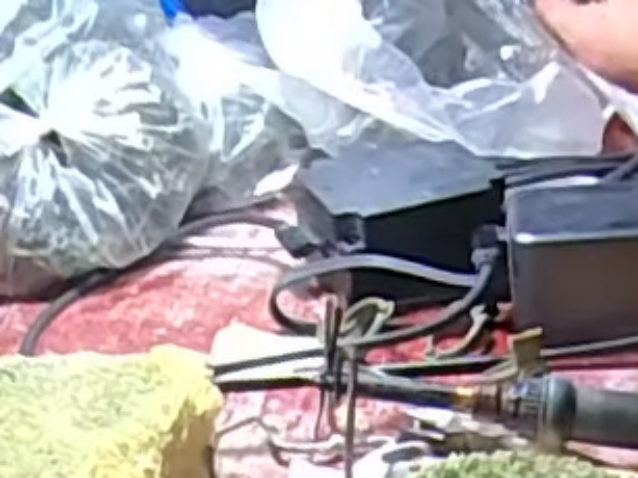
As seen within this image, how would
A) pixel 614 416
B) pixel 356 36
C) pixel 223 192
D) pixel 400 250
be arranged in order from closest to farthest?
pixel 614 416 → pixel 400 250 → pixel 356 36 → pixel 223 192

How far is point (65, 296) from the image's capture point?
1.820 ft

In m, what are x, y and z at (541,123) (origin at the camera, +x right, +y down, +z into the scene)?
(0.107, -0.055, 0.566)

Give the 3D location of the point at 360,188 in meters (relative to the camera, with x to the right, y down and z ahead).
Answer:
(0.018, -0.021, 0.504)

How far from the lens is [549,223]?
1.461 ft

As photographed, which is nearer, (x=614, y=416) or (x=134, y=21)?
(x=614, y=416)

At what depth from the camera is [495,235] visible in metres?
0.472

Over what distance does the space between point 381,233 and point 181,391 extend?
0.132 m

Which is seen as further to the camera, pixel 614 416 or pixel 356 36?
pixel 356 36

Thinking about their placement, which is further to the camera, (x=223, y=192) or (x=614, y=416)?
(x=223, y=192)

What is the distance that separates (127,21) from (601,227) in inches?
12.00

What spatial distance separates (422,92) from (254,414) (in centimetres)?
18.6

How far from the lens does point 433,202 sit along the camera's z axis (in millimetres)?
490

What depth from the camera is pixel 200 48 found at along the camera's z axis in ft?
2.140

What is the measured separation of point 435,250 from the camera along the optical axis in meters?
0.477

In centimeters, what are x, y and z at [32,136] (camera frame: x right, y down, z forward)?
(-13.1, -4.6, 54.8)

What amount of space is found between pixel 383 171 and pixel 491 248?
78 mm

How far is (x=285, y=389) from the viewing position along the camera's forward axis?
451 mm

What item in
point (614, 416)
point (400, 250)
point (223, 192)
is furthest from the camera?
point (223, 192)

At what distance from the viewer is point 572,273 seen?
0.451m

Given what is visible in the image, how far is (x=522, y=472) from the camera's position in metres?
0.310

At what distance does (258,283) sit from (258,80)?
12.9 centimetres

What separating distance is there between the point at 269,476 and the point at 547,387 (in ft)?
0.335
